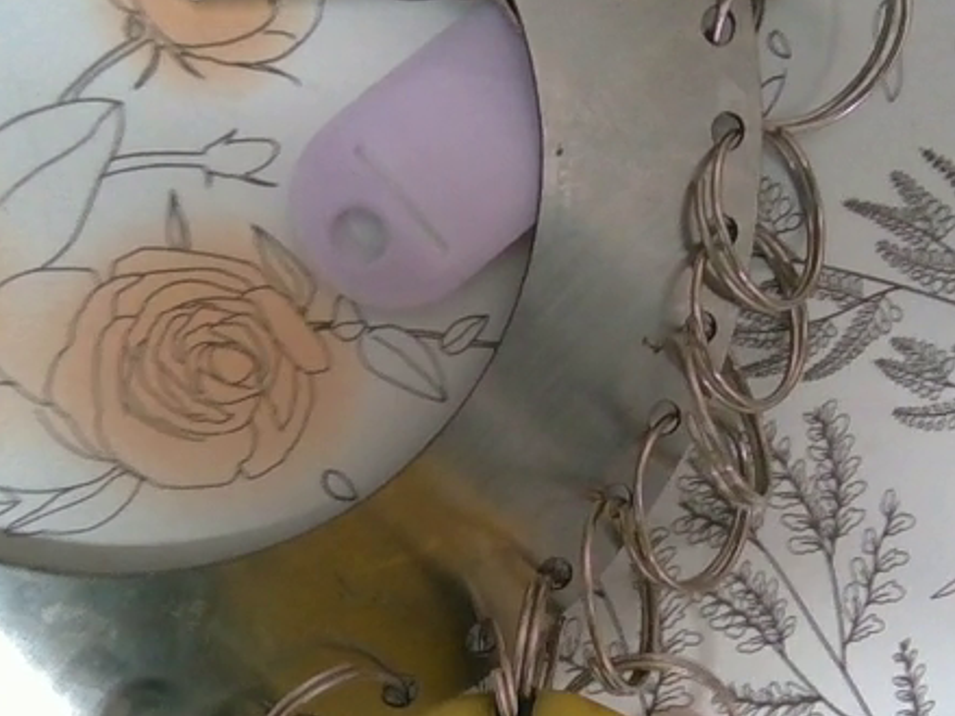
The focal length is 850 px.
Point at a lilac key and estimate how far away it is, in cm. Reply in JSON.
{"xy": [418, 181], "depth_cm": 9.5}
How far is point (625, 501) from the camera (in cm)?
10.6
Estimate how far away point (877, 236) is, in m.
0.113
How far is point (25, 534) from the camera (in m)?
0.089
